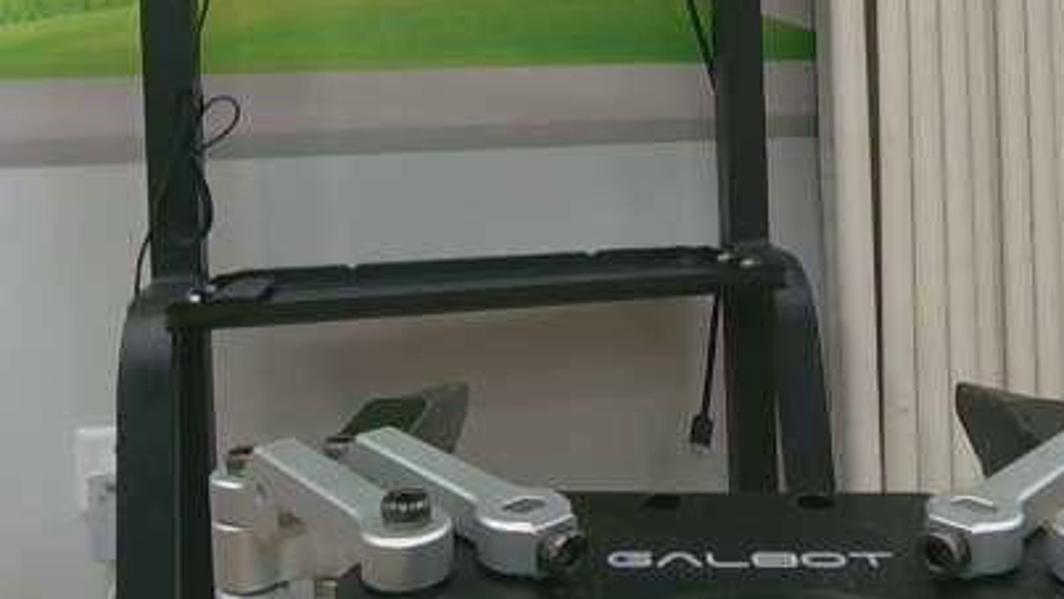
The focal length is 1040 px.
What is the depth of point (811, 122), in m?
1.159
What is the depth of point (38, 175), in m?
1.002
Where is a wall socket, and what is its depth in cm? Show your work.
Pixel: (91, 476)
Endpoints: (95, 428), (95, 560)
Apparent span = 560 - 428 = 132 px
Actual span ≈ 13.0 cm
Distance = focal length · actual span / apparent span = 1040 · 13.0 / 132 = 102.4 cm
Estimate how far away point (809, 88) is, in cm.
115.8
